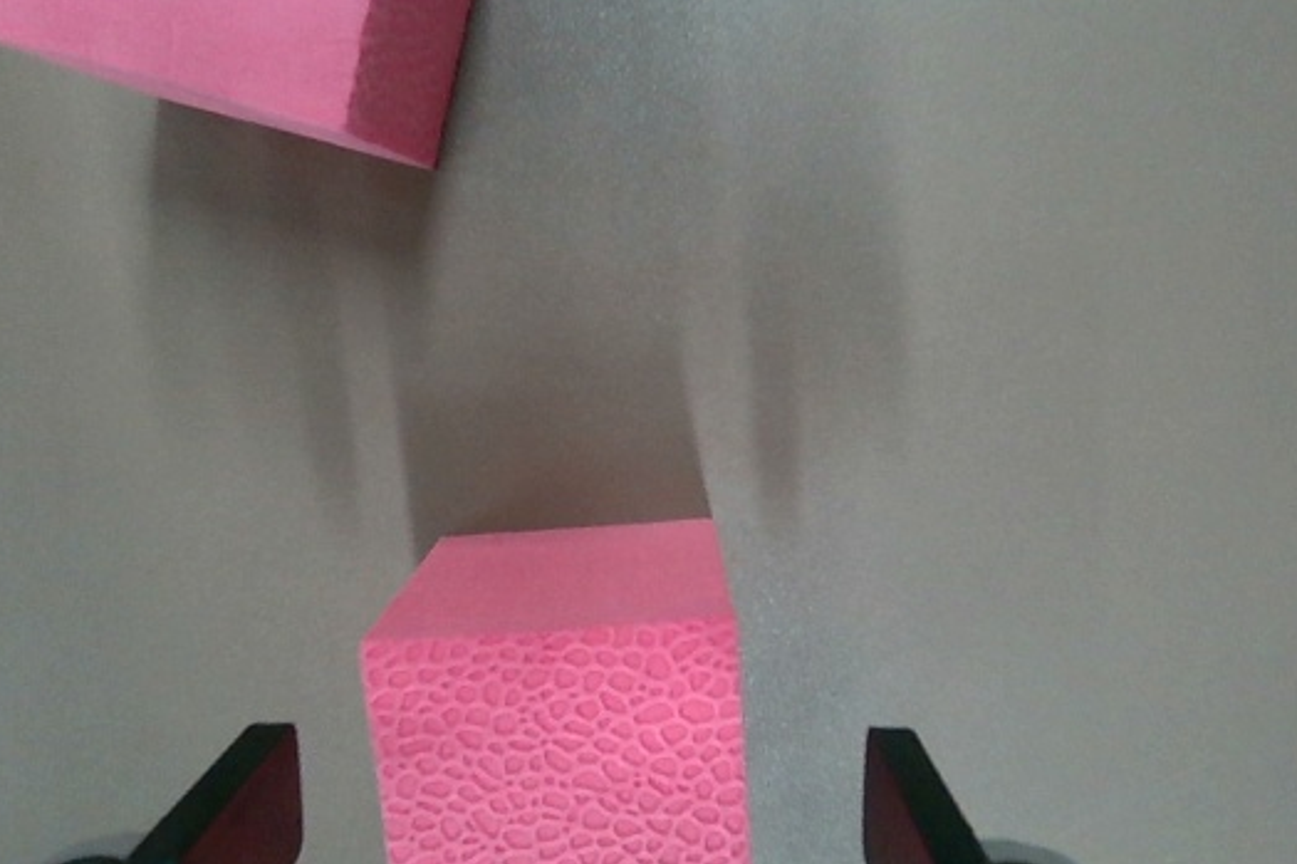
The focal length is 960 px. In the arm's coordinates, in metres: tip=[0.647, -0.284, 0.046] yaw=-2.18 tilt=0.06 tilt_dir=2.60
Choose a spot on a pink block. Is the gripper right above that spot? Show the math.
Pink block: at (548, 669)
Where the gripper would land: (581, 782)
Offset right in the image ~ -0.004 m
Offset up in the image ~ 0.025 m
Image right, in the arm's axes = (cos(yaw), sin(yaw)) = (cos(-2.18), sin(-2.18)) = (-0.572, -0.820)
Image up, in the arm's axes = (-sin(yaw), cos(yaw)) = (0.820, -0.572)
Move = offset right * image right + offset up * image up = -0.004 * (-0.572, -0.820) + 0.025 * (0.820, -0.572) = (0.023, -0.011) m
Target = tip + move = (0.647, -0.284) + (0.023, -0.011) = (0.670, -0.295) m
Length of the move = sqrt(0.023**2 + (-0.011)**2) = 0.025 m
Lined up (within 0.02 m)? 0.025 >= 0.02, so no
